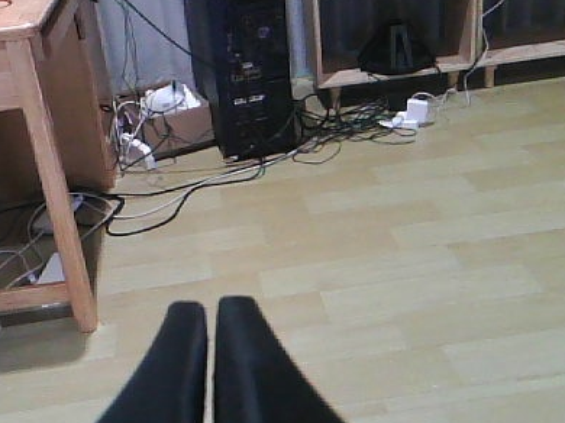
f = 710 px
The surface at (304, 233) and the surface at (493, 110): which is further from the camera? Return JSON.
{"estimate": "surface at (493, 110)"}
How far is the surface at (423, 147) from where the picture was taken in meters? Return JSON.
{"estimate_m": 2.39}
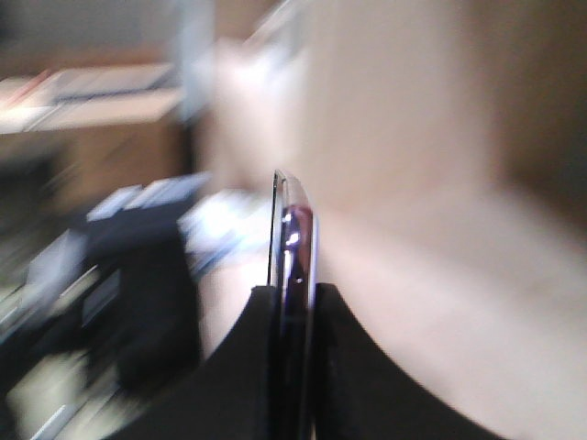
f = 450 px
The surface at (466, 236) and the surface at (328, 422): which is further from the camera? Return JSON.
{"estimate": "surface at (466, 236)"}
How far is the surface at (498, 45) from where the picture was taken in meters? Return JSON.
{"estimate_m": 0.38}
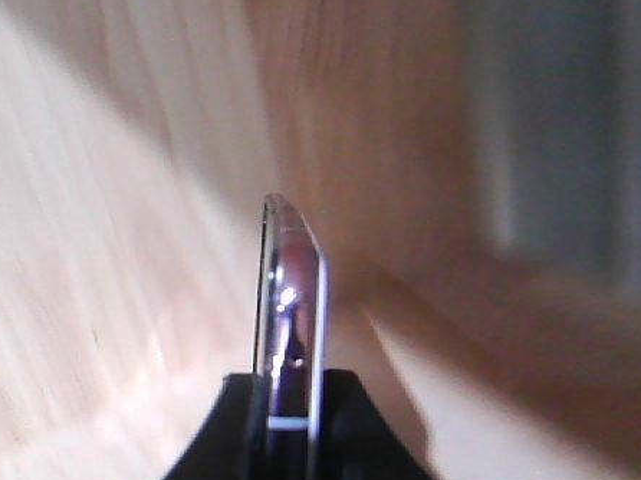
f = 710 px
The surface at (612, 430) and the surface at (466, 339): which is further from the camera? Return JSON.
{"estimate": "surface at (466, 339)"}
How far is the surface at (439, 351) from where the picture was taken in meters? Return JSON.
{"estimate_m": 0.29}
